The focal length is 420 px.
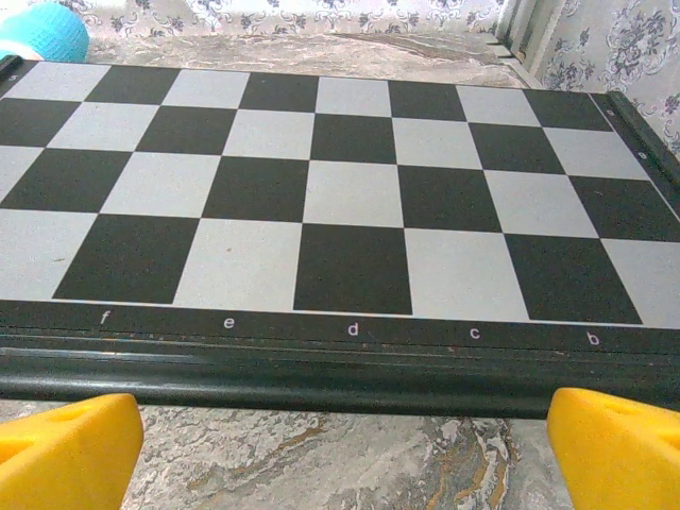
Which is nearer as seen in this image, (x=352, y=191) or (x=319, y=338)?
(x=319, y=338)

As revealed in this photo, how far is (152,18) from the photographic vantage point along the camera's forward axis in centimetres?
35.8

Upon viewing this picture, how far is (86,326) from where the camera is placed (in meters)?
0.131

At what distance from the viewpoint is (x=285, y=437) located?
0.496ft

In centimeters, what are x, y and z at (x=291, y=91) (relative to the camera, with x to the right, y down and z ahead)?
(-2.8, -9.0, 22.8)

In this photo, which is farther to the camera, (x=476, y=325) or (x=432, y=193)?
(x=432, y=193)

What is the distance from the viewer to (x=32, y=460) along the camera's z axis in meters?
0.065

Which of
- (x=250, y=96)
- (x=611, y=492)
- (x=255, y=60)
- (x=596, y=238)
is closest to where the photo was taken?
(x=611, y=492)

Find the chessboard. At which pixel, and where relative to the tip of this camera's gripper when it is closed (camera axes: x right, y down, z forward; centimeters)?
(320, 181), offset (-1.0, -6.8, 8.7)

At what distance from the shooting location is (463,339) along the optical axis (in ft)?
0.446

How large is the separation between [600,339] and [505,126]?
0.125m

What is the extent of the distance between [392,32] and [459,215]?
28.7 centimetres

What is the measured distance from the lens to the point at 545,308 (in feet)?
0.476

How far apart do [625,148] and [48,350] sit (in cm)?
26.5

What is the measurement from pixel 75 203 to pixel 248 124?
84mm

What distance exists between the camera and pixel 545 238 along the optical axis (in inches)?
6.57

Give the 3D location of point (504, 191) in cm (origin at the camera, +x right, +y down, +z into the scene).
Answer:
(7.2, -2.8, 18.4)

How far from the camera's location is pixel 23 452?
2.68 inches
